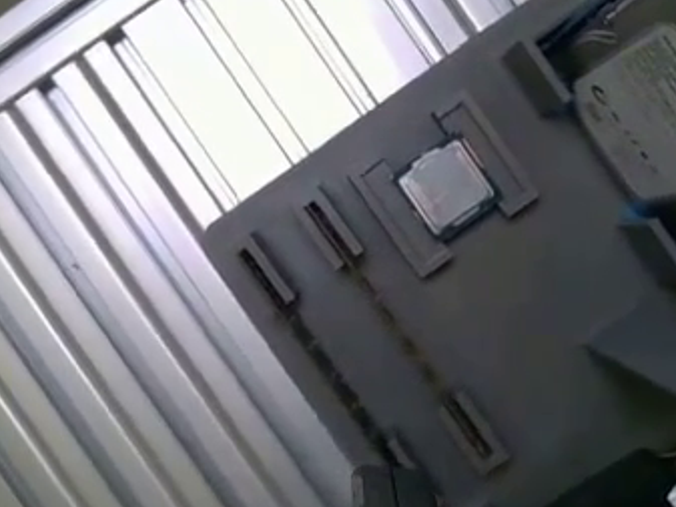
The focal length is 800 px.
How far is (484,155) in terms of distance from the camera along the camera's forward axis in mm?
350

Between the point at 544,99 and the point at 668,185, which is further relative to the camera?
the point at 544,99

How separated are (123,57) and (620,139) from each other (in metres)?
0.225

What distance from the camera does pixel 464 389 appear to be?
36.2 centimetres

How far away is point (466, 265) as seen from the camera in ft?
1.179

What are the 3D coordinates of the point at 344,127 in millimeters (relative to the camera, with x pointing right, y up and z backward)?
(3, 57, -360)

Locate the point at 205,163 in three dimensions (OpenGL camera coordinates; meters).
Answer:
(-0.061, 0.042, -0.368)

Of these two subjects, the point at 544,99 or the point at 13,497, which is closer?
the point at 544,99

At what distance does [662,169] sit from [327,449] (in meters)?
0.191

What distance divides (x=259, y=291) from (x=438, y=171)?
93mm

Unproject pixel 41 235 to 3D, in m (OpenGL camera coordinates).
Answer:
(-0.139, 0.009, -0.370)

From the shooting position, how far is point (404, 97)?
0.358m

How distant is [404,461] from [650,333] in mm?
117

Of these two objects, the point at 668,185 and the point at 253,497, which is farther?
the point at 253,497

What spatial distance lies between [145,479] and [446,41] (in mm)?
248

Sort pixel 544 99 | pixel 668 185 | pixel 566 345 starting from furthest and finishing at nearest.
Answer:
pixel 566 345 > pixel 544 99 > pixel 668 185

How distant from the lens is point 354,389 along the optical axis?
0.362m

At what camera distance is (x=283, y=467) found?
37.1 centimetres

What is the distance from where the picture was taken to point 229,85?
366 millimetres

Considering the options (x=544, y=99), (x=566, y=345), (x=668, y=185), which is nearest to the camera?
(x=668, y=185)

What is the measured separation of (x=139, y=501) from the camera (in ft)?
1.224

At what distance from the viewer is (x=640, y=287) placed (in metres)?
0.359

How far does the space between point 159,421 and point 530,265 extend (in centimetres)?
18.7
